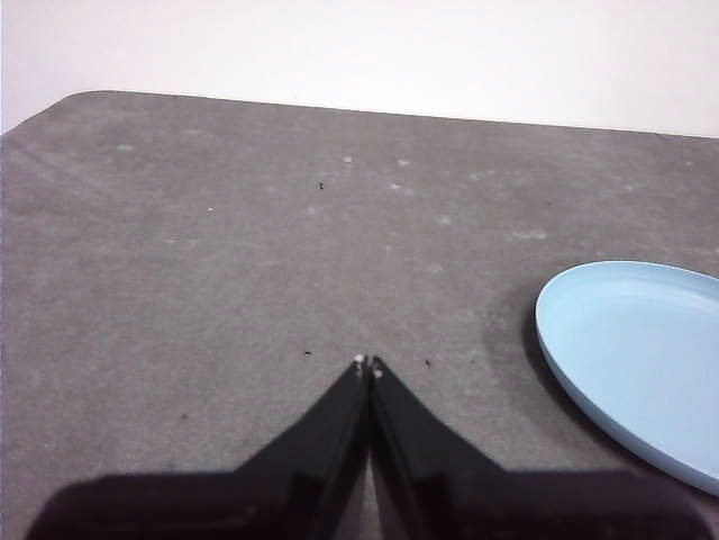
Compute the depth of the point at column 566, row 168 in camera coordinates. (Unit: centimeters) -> 62.5
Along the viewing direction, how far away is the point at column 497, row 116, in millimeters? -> 757
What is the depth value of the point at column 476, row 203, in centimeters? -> 51.5
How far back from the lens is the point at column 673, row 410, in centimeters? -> 29.4
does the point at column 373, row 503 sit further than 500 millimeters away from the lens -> No
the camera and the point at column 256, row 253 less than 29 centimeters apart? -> No
